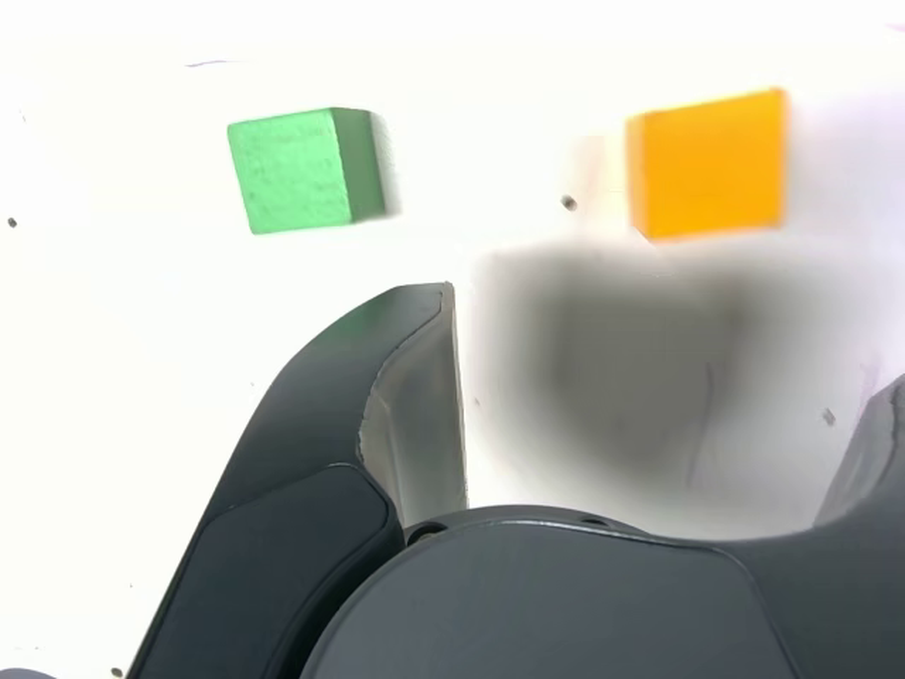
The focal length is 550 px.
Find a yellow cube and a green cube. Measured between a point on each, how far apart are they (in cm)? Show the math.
Yellow cube: at (704, 161), depth ≈ 16.7 cm
Green cube: at (306, 166), depth ≈ 18.9 cm
Gap across the image ≈ 12.7 cm
Depth gap = 18.9 - 16.7 = 2.2 cm
Total distance = √(gap across the image² + depth gap²) = √(12.7² + 2.2²) = 12.9 cm
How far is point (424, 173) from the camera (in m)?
0.222
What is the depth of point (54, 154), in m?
0.248
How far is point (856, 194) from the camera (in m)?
0.198
